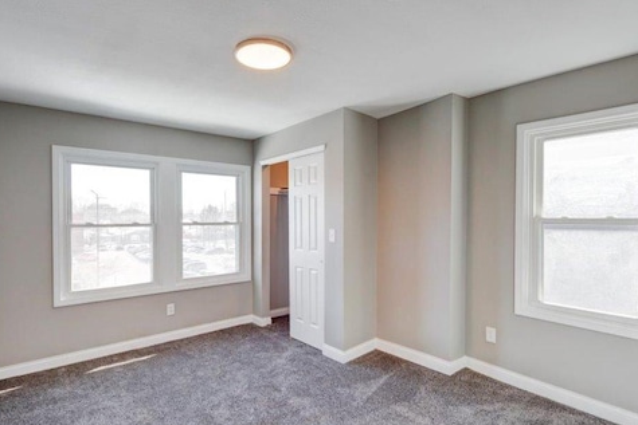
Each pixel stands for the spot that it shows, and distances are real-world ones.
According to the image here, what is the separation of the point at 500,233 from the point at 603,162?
85 centimetres

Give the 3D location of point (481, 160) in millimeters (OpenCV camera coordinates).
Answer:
(1376, -445, 3218)

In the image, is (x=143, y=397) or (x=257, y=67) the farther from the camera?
(x=143, y=397)

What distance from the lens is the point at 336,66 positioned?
8.47 ft

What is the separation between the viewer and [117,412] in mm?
2631

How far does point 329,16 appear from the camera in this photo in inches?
76.7

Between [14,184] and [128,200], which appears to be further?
[128,200]

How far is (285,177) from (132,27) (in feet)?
11.2

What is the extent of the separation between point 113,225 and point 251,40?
2.62 meters

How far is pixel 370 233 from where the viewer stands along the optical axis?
382 cm

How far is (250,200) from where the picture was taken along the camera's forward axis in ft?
15.9

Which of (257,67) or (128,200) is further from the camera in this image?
(128,200)

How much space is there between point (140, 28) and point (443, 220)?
8.53ft

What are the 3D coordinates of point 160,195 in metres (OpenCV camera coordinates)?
(-1.73, -0.19, 4.10)

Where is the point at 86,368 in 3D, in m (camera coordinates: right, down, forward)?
(-2.10, 1.40, 3.40)

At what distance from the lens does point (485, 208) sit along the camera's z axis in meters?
3.19

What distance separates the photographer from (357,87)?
9.88 ft

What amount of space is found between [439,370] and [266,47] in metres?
2.89

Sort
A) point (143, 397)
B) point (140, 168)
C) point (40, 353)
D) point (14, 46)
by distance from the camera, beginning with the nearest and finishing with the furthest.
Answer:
point (14, 46), point (143, 397), point (40, 353), point (140, 168)

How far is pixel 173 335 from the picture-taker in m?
4.15

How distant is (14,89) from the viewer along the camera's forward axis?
294 cm

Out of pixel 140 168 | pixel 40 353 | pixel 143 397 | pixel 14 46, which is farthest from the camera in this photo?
pixel 140 168

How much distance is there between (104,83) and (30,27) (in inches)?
34.0
